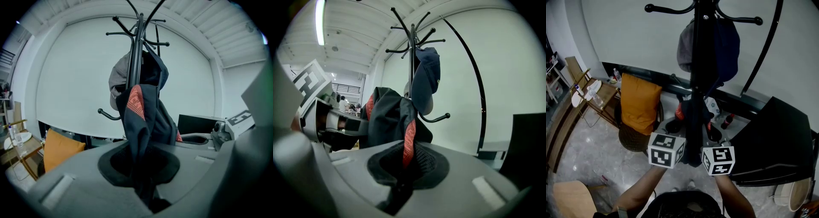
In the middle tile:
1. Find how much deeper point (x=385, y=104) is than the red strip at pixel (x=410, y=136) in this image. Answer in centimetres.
2.7 cm
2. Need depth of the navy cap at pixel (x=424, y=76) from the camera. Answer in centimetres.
15.4 cm
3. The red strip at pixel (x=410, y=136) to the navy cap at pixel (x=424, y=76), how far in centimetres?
14.4 cm
